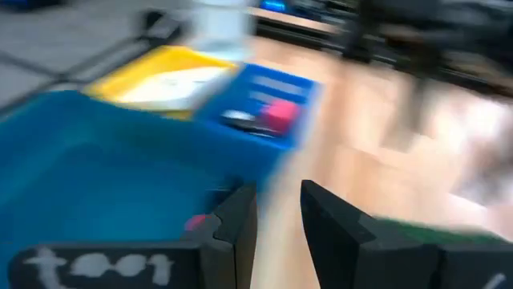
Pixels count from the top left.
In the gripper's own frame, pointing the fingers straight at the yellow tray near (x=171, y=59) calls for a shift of 14.2 cm to the left and 4.7 cm up.
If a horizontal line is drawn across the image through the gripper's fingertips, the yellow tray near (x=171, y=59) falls above it.
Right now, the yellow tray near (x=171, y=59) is 35.0 cm from the gripper tips.
